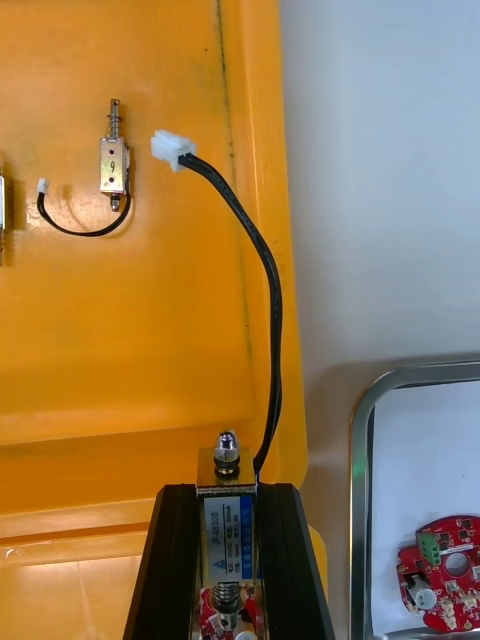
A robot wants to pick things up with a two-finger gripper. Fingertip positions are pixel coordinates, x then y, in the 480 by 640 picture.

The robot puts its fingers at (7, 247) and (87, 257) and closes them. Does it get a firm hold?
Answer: No

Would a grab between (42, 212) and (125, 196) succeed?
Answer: No

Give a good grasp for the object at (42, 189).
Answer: [[29, 206], [74, 205]]

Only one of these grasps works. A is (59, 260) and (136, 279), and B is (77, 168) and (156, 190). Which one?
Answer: B

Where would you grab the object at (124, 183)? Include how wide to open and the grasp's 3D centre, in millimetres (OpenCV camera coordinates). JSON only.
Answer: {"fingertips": [[87, 167], [150, 174]], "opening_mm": 37, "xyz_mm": [-66, -82, 231]}

